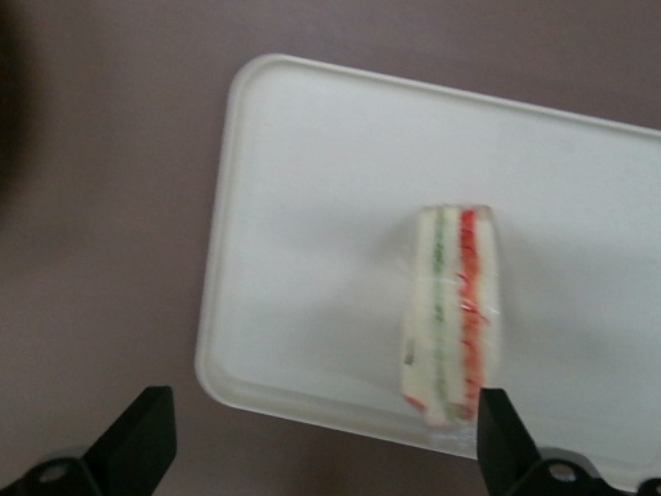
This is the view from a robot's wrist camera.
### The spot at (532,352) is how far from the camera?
Approximately 0.375 m.

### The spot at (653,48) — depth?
0.314 m.

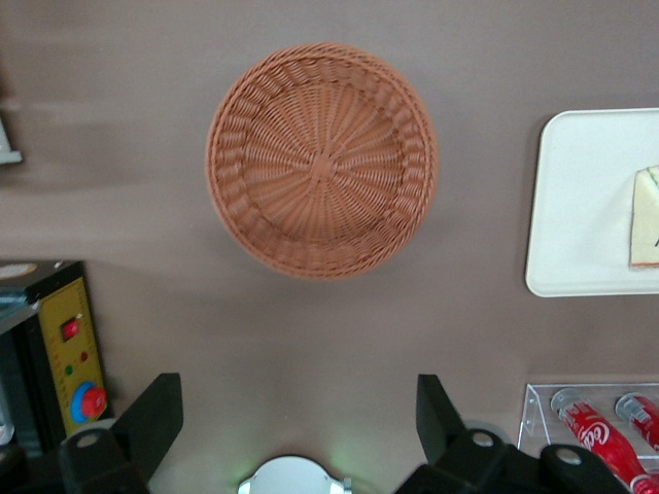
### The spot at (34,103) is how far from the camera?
Approximately 0.538 m.

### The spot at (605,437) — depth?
0.559 m.

